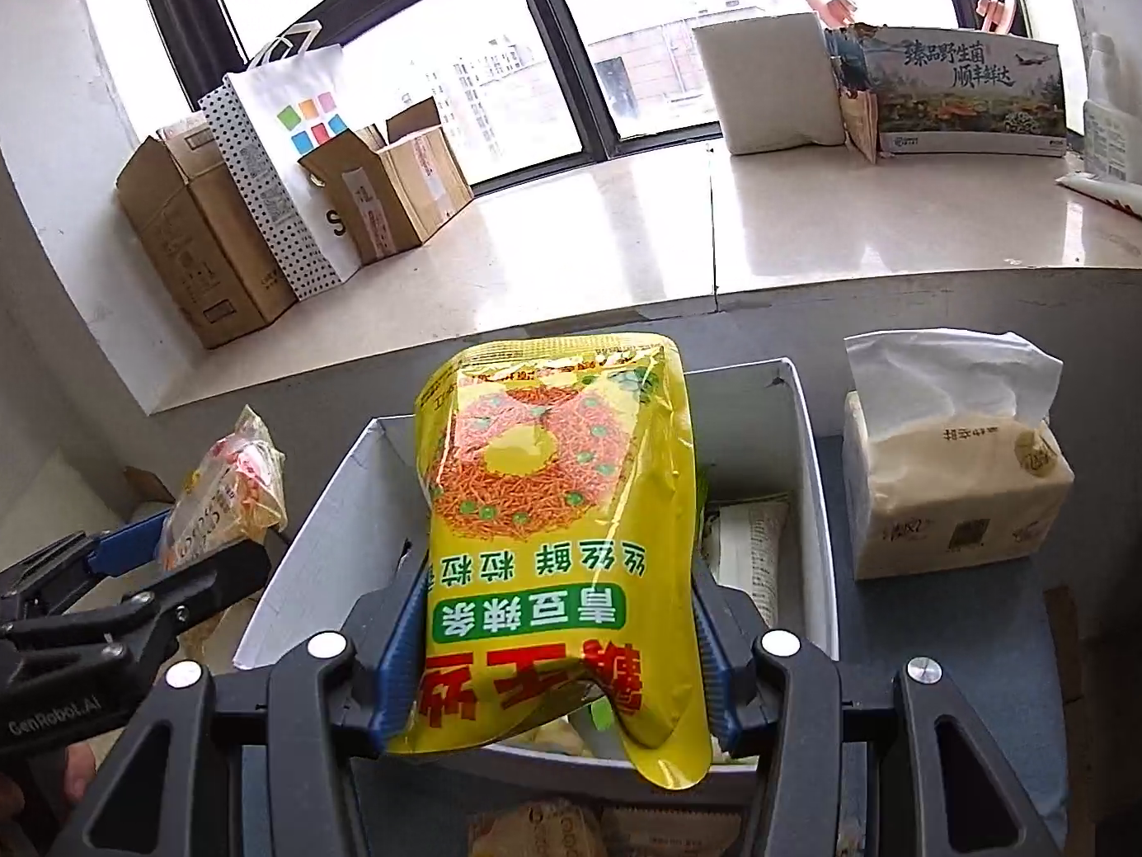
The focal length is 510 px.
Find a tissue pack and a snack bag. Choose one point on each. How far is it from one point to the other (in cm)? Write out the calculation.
Tissue pack: at (954, 465), depth ≈ 20.2 cm
Snack bag: at (556, 458), depth ≈ 10.7 cm
Difference across the image ≈ 21.1 cm
Depth difference = 20.2 - 10.7 = 9.5 cm
Total distance = √(difference across the image² + depth difference²) = √(21.1² + 9.5²) = 23.1 cm
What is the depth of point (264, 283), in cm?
71.1
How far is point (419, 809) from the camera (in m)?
0.235
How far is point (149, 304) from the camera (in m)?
0.701
